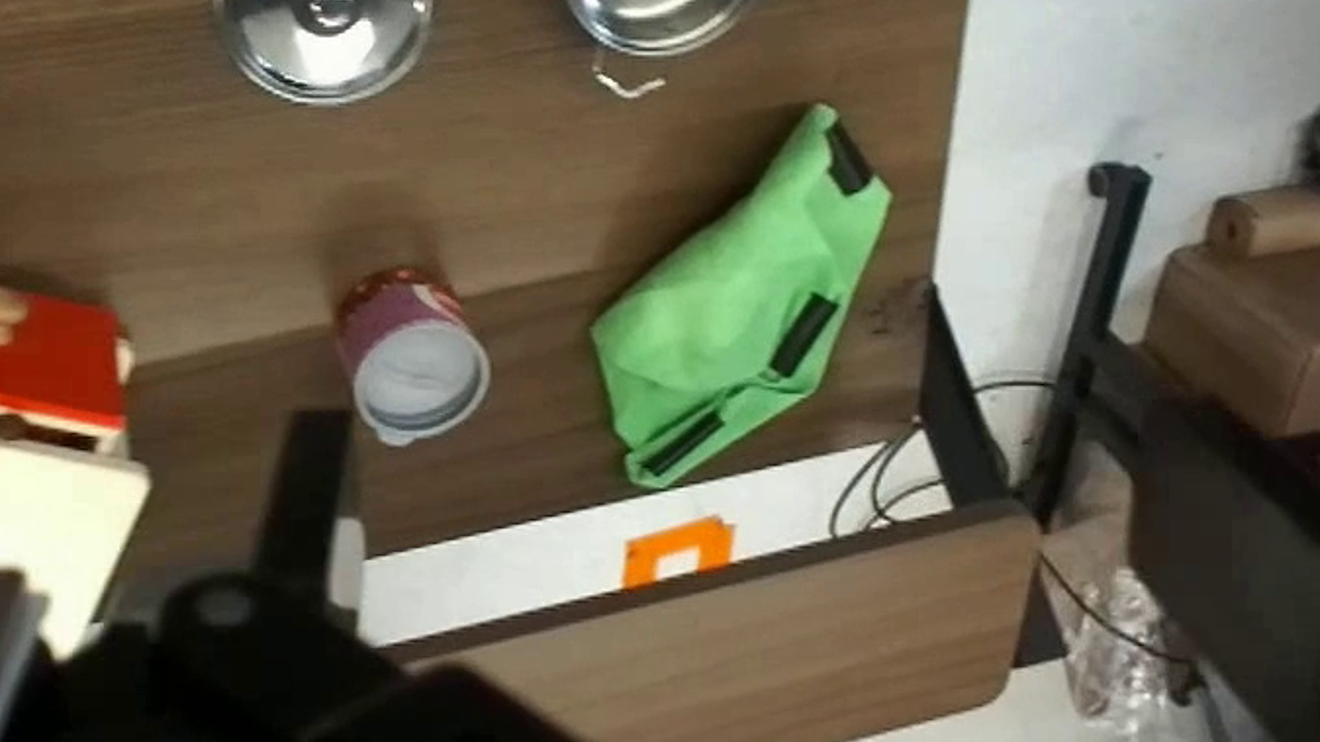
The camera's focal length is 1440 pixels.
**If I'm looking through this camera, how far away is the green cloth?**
Approx. 76.4cm

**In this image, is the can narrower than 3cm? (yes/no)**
No

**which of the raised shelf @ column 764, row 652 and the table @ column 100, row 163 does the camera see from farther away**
The raised shelf

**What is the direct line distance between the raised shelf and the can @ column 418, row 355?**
Approx. 34.5cm

